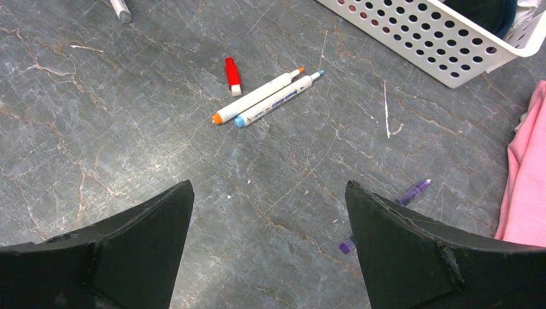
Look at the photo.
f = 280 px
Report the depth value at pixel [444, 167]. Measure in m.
0.297 m or so.
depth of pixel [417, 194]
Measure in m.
Pixel [417, 194] sits about 0.280 m away.
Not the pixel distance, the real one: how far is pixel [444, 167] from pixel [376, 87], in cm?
I get 11.3 cm.
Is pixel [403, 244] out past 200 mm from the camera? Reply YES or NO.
NO
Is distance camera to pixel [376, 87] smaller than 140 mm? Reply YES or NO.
NO
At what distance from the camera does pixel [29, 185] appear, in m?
About 0.253 m.
